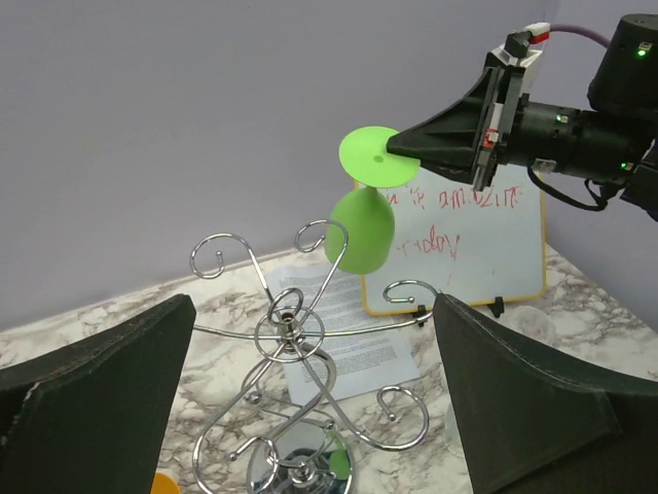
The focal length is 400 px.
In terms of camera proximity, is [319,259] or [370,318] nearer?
[370,318]

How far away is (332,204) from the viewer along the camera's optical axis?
33.81 inches

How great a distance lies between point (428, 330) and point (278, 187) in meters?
0.385

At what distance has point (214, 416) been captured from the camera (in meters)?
0.592

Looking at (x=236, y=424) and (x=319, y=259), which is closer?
(x=236, y=424)

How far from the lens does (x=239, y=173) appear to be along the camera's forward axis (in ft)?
2.350

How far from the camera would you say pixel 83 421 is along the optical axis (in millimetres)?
83

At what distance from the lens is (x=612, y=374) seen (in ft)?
0.257

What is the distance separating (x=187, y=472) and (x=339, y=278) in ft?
1.386

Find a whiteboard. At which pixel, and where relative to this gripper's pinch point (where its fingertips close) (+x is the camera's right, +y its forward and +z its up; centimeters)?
(483, 262), offset (28.4, 58.7, -0.1)

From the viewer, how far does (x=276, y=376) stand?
25.64 inches

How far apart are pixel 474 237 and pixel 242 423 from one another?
50.1 centimetres

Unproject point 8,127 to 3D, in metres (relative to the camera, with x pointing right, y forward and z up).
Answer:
(-0.428, 0.526, 0.165)

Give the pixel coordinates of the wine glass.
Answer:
[359,233]

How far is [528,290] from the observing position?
750 mm

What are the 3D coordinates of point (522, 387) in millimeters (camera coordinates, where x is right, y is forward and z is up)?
(39, 82, -28)

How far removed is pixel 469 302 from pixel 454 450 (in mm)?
265

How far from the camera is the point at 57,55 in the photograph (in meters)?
0.498

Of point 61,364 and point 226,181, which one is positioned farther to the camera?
point 226,181
